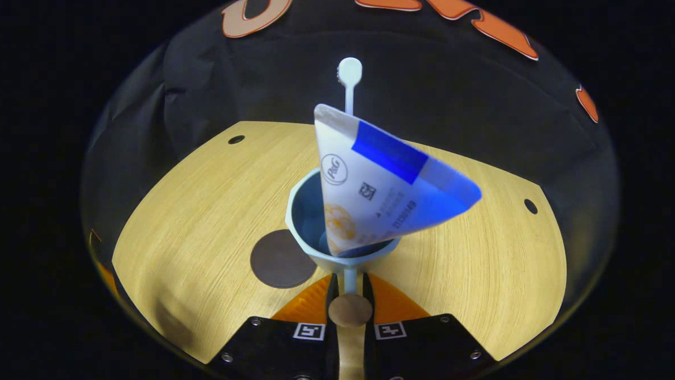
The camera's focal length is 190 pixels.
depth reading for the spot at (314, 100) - 0.371 m
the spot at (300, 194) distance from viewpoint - 0.124 m
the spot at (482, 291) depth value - 0.123 m
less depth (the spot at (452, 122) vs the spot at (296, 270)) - the spot at (296, 270)
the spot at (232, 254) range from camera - 0.176 m
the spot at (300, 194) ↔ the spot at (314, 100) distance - 0.345 m
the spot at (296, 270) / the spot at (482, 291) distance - 0.217 m
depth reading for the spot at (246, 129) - 0.423 m
